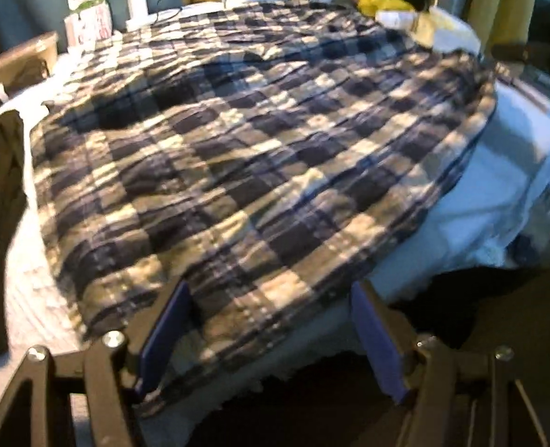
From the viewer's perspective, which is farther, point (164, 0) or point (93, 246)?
point (164, 0)

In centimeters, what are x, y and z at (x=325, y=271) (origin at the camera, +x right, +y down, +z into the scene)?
(2.3, 2.2, 12.8)

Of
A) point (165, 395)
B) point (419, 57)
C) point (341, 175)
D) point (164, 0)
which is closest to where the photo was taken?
point (165, 395)

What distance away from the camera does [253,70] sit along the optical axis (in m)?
0.231

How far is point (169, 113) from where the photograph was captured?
196 mm

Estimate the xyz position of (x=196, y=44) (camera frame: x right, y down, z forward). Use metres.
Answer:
(-0.101, -0.229, 0.305)

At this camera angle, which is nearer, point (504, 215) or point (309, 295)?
point (309, 295)

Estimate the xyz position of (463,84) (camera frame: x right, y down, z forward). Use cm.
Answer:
(18.9, -13.6, 21.4)

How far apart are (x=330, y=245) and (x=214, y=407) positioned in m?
0.094

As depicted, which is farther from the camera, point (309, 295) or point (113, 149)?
point (113, 149)

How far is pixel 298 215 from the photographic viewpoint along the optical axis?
0.476 ft

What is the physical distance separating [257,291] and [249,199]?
5.1 cm

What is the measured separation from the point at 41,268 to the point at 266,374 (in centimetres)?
13.5

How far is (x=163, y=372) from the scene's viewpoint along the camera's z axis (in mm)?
80

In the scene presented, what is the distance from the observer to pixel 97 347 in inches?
2.62

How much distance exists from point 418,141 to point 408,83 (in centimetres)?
9.1

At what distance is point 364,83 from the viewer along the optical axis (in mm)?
226

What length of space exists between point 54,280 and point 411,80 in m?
0.317

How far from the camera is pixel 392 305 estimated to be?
14.3cm

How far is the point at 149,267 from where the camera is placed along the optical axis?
12.5 cm

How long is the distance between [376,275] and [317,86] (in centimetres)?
16.9

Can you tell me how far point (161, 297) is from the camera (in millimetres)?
96

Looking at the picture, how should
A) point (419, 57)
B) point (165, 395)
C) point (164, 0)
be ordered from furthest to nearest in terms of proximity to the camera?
point (164, 0) → point (419, 57) → point (165, 395)
